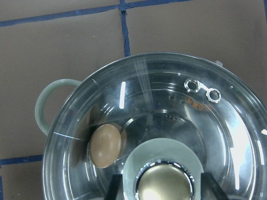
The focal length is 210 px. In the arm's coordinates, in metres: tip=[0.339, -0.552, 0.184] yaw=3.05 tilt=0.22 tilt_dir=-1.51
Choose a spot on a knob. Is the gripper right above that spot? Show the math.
Knob: pixel (165, 190)
Where the gripper would land: (161, 183)
Offset right in the picture ≈ 0.003 m
Offset up in the picture ≈ -0.002 m
Picture right, in the arm's axes = (cos(yaw), sin(yaw)) = (cos(3.05), sin(3.05)) = (-0.996, 0.091)
Picture up, in the arm's axes = (-sin(yaw), cos(yaw)) = (-0.091, -0.996)
Move = offset right × picture right + offset up × picture up = 0.003 × (-0.996, 0.091) + (-0.002) × (-0.091, -0.996) = (-0.003, 0.002) m
Target = tip + move = (0.339, -0.552) + (-0.003, 0.002) = (0.336, -0.550) m
Length of the move = √((-0.003)² + 0.002²) = 0.004 m
Lined up (within 0.02 m)? 0.004 < 0.02, so yes
